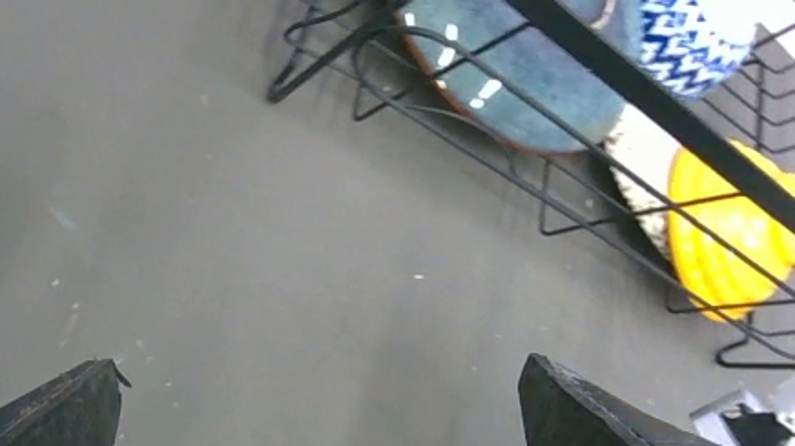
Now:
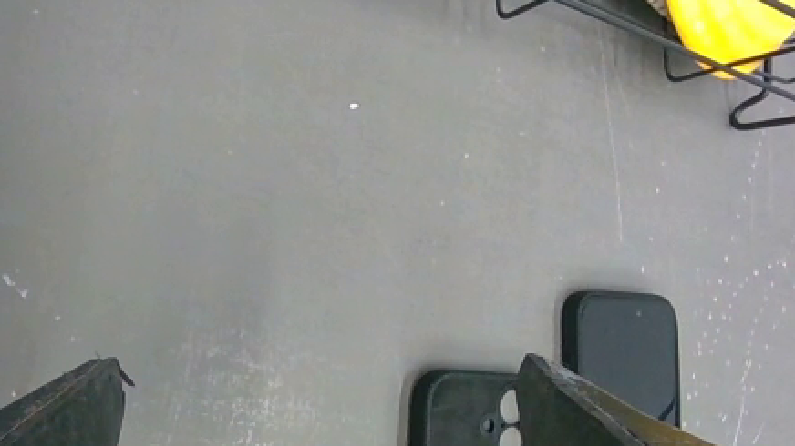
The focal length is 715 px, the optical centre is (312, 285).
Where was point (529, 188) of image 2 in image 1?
hidden
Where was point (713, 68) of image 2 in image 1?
[705, 307]
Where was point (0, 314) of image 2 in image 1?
[128, 370]
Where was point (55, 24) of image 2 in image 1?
[218, 169]
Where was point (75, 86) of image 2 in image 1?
[222, 215]
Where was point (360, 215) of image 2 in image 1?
[408, 362]
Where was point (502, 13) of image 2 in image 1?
[543, 231]
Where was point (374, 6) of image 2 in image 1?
[446, 206]
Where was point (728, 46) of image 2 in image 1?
[718, 293]
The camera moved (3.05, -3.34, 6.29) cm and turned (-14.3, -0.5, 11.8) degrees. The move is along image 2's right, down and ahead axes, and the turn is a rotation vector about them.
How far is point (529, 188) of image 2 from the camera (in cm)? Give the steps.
Same point in image 1: hidden, so can't triangulate
Depth by eye ≈ 35.1 cm
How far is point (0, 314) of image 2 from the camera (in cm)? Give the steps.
Same point in image 1: (128, 370)
Lens distortion: small
Corrected for the turn = (128, 370) rotated by (14.3, 0.5, -11.8) degrees = (138, 227)
Shift in x = 138 − 0 = 138 px
Pixels from centre = 138 − 312 = -174 px
Depth = (focal length × move right − pixels from centre × move ahead) ÷ shift = (715 × 3.05 − (-174) × 6.29) ÷ 138 = (2180.75 − (-1094.46)) ÷ 138 = 3275.21 ÷ 138 = 23.7 cm
